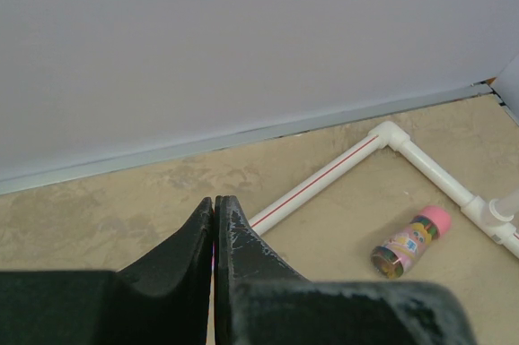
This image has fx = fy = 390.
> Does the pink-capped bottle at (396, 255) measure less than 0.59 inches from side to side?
no
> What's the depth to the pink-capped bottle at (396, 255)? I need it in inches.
18.5 inches
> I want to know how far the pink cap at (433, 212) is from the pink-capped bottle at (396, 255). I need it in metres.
0.098 metres
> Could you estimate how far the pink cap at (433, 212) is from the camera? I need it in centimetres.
52.2 centimetres
